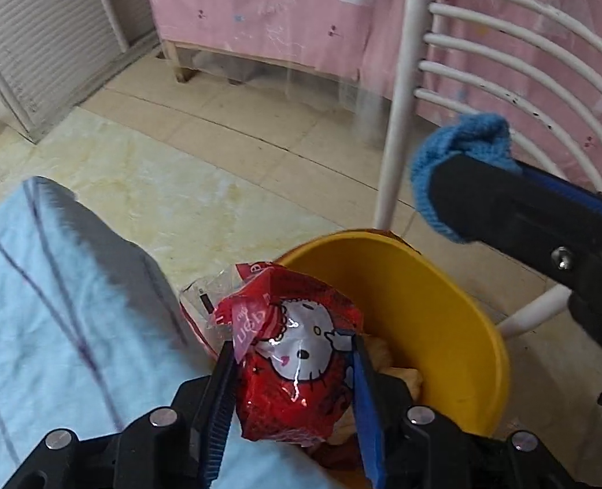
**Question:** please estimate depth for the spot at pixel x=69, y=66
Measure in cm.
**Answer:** About 142.5 centimeters.

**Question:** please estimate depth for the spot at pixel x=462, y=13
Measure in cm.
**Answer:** About 27.3 centimeters.

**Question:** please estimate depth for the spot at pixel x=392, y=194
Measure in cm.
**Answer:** About 51.8 centimeters.

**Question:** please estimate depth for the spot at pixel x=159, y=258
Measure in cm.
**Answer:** About 106.5 centimeters.

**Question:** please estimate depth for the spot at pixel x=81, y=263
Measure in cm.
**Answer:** About 18.4 centimeters.

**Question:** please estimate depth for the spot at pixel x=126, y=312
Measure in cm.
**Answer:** About 16.8 centimeters.

